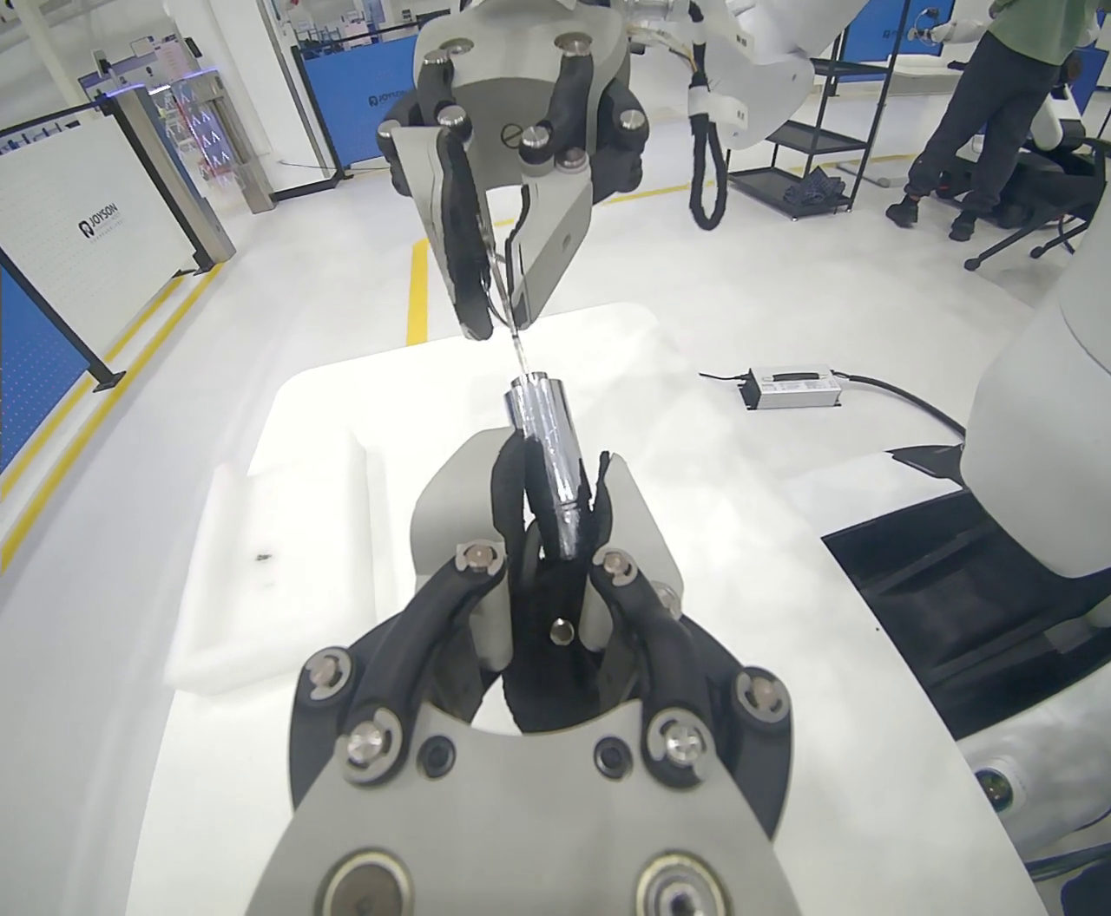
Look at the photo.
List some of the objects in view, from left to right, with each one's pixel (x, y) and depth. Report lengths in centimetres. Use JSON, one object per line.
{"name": "white foam tray", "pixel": [279, 569], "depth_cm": 40.7}
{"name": "blue barrier panel", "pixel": [353, 88], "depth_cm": 373.4}
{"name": "black shelf cart", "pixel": [768, 185], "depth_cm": 254.6}
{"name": "silver power adapter", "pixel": [805, 386], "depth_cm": 127.5}

